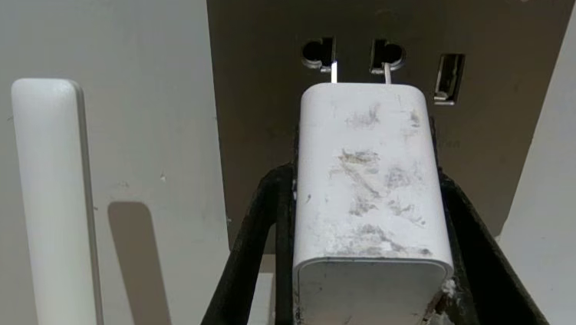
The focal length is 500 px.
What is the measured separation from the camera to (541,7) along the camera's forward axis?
115 millimetres

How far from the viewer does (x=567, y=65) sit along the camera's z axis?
130 mm

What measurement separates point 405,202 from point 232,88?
0.055 meters

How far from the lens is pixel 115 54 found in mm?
135

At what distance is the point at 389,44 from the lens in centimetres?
12.1

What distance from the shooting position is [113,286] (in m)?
0.176

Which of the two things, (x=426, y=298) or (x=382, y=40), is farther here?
(x=382, y=40)

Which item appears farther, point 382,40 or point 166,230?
point 166,230

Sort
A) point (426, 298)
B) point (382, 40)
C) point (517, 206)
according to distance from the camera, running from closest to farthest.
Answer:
1. point (426, 298)
2. point (382, 40)
3. point (517, 206)

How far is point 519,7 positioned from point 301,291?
0.269ft

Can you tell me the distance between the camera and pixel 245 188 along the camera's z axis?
5.58 inches

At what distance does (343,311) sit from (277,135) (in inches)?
2.07

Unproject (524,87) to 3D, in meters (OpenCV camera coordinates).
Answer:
(0.060, -0.019, 0.125)

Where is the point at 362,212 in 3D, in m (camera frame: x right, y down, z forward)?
(0.014, 0.010, 0.094)

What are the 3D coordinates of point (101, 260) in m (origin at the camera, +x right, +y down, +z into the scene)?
(-0.064, 0.034, 0.170)

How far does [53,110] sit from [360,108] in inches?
2.57

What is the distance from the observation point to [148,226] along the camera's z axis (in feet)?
0.532

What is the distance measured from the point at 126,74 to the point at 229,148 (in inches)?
1.33

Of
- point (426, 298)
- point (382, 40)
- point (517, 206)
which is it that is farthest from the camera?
point (517, 206)

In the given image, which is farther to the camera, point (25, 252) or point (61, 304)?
point (25, 252)

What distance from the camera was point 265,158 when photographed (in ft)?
0.449

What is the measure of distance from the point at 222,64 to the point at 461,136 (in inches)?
2.57

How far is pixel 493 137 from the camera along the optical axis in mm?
133
